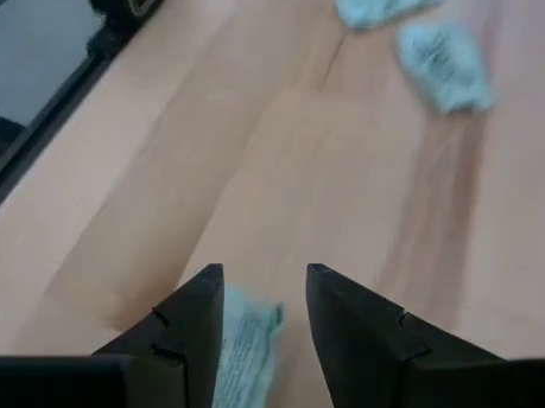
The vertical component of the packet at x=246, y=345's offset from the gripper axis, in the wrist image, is 30mm down.
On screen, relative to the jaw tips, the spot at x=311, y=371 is lower.
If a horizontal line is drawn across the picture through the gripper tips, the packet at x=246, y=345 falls below it.
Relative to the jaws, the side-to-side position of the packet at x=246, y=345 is 4mm left.
